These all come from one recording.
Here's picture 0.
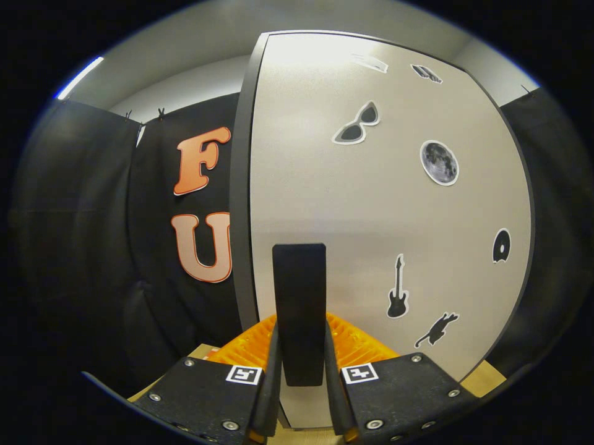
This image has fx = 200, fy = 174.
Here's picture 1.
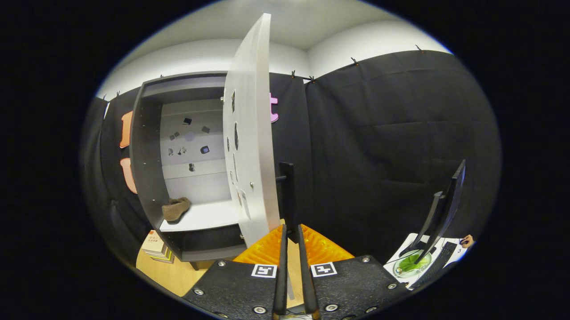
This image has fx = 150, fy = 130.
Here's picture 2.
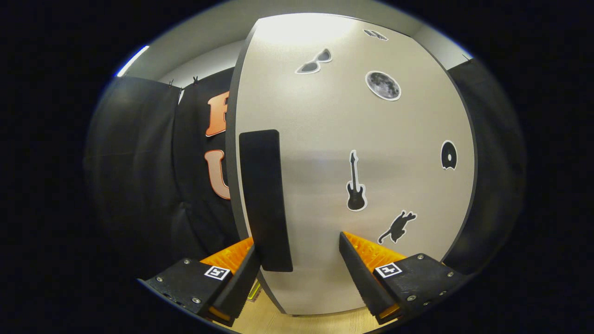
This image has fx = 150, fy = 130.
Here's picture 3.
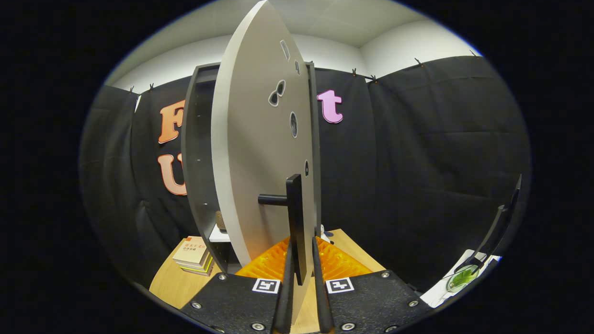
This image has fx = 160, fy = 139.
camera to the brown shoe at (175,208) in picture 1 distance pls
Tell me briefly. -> 396 millimetres.
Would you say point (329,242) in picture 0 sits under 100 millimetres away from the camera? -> Nope
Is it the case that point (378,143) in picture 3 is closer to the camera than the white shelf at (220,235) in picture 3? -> Nope
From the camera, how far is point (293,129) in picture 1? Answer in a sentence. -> That's 998 millimetres.
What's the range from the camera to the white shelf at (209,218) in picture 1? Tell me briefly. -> Estimated at 461 millimetres.
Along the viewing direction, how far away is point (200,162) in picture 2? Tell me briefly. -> Approximately 586 millimetres.
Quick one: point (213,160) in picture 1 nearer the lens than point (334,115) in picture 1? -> Yep
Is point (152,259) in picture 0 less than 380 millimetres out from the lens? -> Nope
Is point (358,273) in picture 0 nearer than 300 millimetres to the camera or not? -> Yep
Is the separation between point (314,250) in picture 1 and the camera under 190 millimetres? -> Yep
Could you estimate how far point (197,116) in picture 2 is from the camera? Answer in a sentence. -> It's roughly 577 millimetres from the lens.
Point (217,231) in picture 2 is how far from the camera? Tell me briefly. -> Around 595 millimetres.
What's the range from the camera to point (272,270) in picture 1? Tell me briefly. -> Somewhere near 60 millimetres.
